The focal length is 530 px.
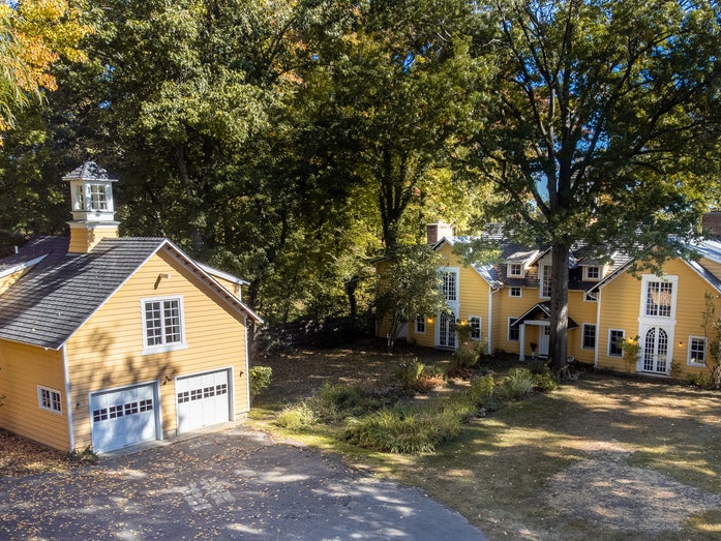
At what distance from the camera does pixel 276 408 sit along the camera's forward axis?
18.9 meters

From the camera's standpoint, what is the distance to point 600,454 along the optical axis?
549 inches

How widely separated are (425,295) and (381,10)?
491 inches

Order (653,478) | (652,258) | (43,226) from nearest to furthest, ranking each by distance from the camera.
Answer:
1. (653,478)
2. (652,258)
3. (43,226)

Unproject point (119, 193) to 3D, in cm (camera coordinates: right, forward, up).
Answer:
(-1043, 2395, 334)

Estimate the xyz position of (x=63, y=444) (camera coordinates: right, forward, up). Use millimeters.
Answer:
(-7782, 14620, -4584)

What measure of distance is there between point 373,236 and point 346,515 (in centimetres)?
2174

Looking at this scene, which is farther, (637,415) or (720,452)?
(637,415)

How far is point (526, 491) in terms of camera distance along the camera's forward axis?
11842 millimetres

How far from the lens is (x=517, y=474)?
506 inches

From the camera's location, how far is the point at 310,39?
75.9 feet

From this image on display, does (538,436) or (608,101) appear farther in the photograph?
(608,101)

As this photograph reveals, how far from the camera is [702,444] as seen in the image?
14344 millimetres

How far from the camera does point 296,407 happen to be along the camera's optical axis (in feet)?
59.4

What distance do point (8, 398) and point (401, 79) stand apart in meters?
17.3

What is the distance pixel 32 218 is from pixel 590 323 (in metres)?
25.0

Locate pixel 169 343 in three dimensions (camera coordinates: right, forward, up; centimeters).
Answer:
(-561, 1610, -217)

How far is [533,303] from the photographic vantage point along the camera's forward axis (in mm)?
26185

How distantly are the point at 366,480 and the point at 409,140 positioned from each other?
51.6 ft

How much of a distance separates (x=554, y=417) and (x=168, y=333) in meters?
12.7

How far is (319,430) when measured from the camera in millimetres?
16607

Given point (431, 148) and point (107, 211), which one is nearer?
point (107, 211)

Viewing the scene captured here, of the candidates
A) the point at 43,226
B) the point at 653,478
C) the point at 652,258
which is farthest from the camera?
the point at 43,226
